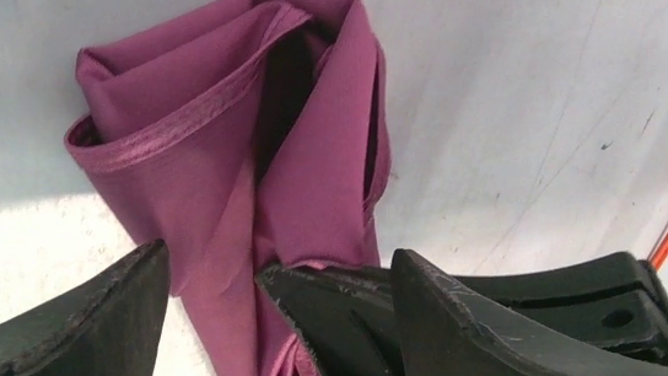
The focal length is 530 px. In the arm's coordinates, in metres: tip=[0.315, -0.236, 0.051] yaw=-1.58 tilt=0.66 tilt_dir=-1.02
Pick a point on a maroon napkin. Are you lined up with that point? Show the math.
Maroon napkin: pixel (226, 145)
Where the gripper would land if it went straight down: (229, 212)
Gap right in the picture ~ -0.001 m
Gap up in the picture ~ 0.026 m
Picture right, in the arm's axes = (cos(yaw), sin(yaw)) = (cos(-1.58), sin(-1.58)) = (-0.009, -1.000)
Picture up, in the arm's axes = (-sin(yaw), cos(yaw)) = (1.000, -0.009)
Move = gap right * picture right + gap up * picture up = -0.001 * (-0.009, -1.000) + 0.026 * (1.000, -0.009) = (0.026, 0.001) m
Target = tip + move = (0.315, -0.236) + (0.026, 0.001) = (0.341, -0.235) m
Length of the move = sqrt(0.026**2 + 0.001**2) = 0.026 m
Lined up (within 0.02 m)? 0.026 >= 0.02, so no
